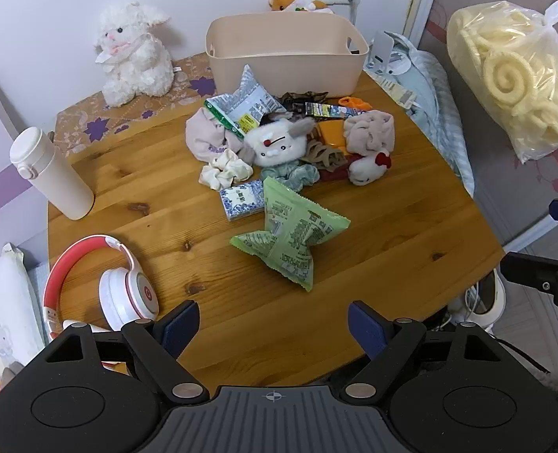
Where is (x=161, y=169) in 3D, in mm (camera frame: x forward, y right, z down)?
(468, -200, -99)

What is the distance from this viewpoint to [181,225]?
1.388 ft

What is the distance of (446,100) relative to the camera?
65.3cm

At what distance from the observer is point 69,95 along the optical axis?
1.773 feet

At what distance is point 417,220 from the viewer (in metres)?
0.43

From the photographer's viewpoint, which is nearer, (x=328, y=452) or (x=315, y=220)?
(x=328, y=452)

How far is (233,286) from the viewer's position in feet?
1.26

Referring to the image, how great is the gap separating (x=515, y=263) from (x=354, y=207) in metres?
0.31

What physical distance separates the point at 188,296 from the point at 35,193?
587 mm

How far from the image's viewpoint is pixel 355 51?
1.747ft

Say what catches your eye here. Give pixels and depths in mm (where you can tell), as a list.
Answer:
- beige container [287,53]
- white bottle [51,173]: 322 mm
- blue tissue pack [242,199]: 416 mm
- white plush [277,143]: 401 mm
- tabletop [374,253]: 407 mm
- green snack bag [291,233]: 343 mm

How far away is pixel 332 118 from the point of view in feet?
1.54

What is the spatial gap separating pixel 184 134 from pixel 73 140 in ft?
0.91

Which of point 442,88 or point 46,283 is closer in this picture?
point 46,283

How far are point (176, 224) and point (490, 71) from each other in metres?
0.63

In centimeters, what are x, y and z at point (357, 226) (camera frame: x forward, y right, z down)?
(42.5, 11.6, 0.0)

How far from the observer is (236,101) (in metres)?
0.42

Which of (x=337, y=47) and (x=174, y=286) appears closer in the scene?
(x=174, y=286)
